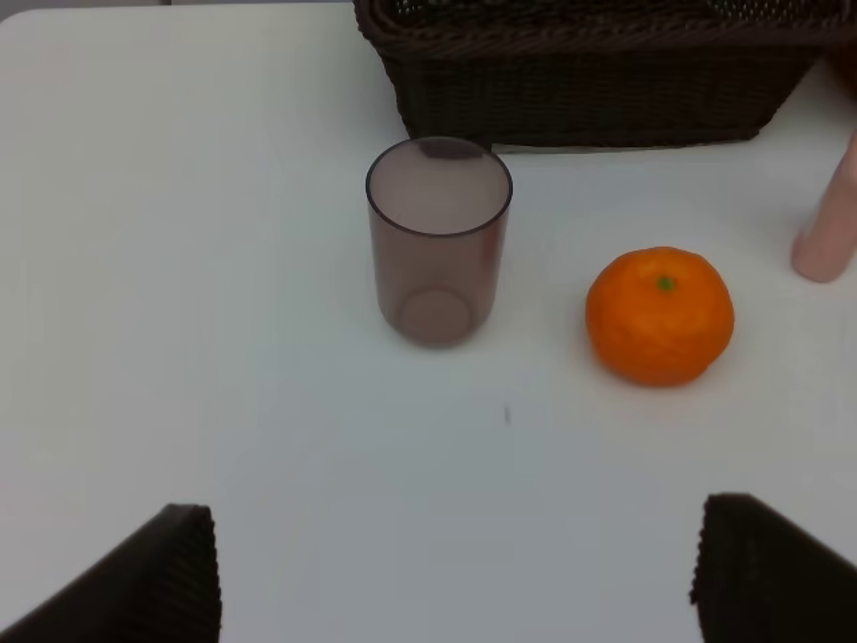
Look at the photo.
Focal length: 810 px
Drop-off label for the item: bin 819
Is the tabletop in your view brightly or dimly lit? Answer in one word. Brightly
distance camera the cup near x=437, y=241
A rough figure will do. 37 cm
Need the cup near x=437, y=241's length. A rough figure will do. 11 cm
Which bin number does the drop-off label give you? The label gives bin 819.
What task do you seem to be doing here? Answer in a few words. Picking up tabletop items
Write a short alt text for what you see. A translucent cup and an orange fruit sit on a white table in front of a dark basket.
